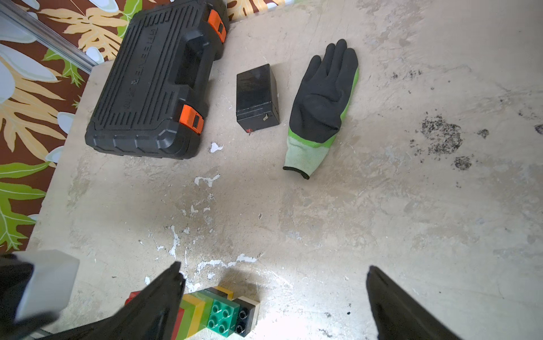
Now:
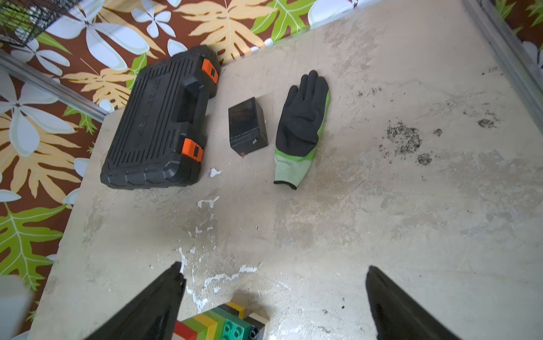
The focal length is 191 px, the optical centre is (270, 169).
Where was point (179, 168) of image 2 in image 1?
[176, 138]
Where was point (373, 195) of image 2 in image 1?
[397, 197]
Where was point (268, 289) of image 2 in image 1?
[267, 283]
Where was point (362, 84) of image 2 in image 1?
[399, 63]
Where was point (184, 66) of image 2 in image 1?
[187, 15]
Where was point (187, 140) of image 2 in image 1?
[186, 107]
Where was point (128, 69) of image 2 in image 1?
[120, 12]
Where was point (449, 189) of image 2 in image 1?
[487, 202]
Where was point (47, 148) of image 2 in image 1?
[25, 97]
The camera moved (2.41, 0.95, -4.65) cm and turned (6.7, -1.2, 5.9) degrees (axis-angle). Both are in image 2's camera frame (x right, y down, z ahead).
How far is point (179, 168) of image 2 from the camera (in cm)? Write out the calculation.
Match in image 1: (176, 138)
Lens distortion: small
With the camera's turn undone = (176, 138) rotated by (-6.7, 1.2, -5.9) degrees = (180, 170)
Parallax in y = 170 − 168 = 2 px, too small to triangulate
Estimated depth ≈ 40.3 cm
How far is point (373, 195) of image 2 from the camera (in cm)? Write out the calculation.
Match in image 1: (397, 197)
Lens distortion: small
With the camera's turn undone = (397, 197) rotated by (-6.7, 1.2, -5.9) degrees = (409, 207)
Parallax in x = 409 − 373 = 36 px
Pixels from centre = 409 − 270 = 139 px
Depth = (focal length × move right − pixels from centre × move ahead) / parallax = (191 × 2.41 − 139 × (-4.65)) / 36 = (460.31 − (-646.35)) / 36 = 1106.66 / 36 = 30.7 cm
